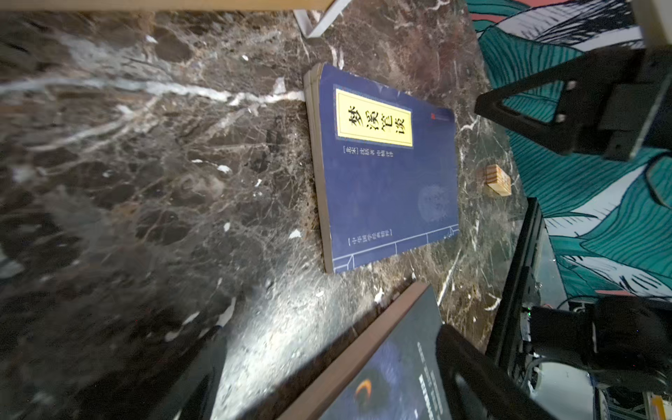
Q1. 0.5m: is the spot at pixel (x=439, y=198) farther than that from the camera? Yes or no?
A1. no

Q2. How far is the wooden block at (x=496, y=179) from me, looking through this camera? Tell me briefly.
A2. Close to 0.35m.

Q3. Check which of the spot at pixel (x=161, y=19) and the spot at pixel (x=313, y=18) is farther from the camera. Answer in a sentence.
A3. I'd go with the spot at pixel (x=313, y=18).

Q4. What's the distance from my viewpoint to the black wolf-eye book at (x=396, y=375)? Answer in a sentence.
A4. It's about 0.17m away.

